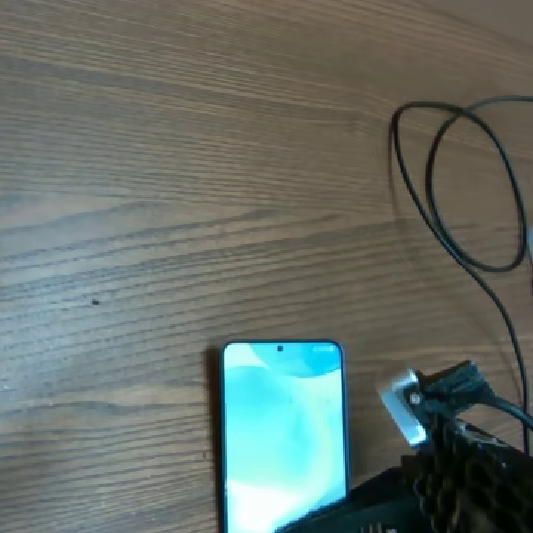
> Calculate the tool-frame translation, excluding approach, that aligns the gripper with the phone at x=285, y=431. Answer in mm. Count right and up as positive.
53, -157
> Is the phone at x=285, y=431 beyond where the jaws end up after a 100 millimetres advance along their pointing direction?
yes
